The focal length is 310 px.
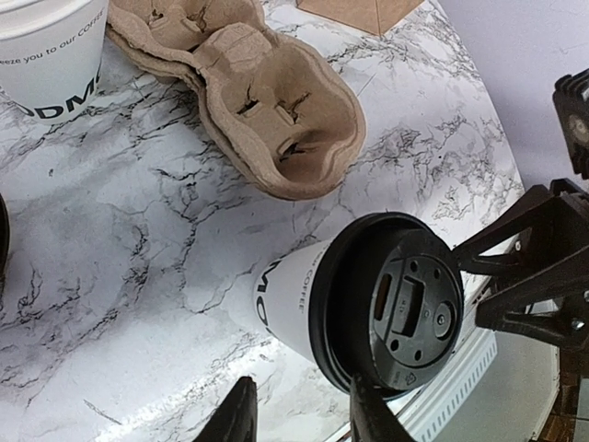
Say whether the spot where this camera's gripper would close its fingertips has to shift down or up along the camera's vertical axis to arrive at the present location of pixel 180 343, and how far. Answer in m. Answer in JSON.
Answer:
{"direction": "down", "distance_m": 0.024}

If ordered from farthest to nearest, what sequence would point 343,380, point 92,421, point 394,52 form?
point 394,52 > point 92,421 > point 343,380

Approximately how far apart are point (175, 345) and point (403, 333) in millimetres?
144

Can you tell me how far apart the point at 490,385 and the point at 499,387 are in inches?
1.40

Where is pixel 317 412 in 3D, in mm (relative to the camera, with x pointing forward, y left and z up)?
(224, -14, -152)

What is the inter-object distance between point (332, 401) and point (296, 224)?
151 millimetres

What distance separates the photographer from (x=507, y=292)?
0.127m

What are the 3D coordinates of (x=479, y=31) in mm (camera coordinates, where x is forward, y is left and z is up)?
(476, -367, 398)

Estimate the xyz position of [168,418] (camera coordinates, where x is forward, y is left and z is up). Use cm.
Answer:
(17.0, 8.9, -12.9)

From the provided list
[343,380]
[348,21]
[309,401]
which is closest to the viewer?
[343,380]

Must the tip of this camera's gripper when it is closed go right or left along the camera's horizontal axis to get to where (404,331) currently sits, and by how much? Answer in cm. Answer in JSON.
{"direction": "right", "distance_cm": 4.2}

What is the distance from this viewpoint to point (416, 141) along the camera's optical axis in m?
0.330

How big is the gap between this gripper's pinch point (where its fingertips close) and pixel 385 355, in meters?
0.036

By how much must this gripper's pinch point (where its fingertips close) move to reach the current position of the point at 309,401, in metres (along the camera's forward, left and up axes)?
(0.129, -0.007, -0.086)

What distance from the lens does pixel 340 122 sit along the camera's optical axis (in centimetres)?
21.9

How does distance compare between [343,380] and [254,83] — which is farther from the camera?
[254,83]

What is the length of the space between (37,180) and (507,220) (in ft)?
0.963

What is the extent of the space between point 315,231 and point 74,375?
20.6 cm

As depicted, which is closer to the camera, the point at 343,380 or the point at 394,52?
the point at 343,380

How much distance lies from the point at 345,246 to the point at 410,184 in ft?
0.723

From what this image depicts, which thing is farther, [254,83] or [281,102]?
[281,102]

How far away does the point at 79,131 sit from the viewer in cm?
16.7

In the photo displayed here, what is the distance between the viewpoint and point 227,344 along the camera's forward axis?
19.9 cm

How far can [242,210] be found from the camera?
0.219 meters

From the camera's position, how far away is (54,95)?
12.4cm

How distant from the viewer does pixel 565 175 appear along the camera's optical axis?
1.485 feet

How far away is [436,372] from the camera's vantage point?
12.6 centimetres
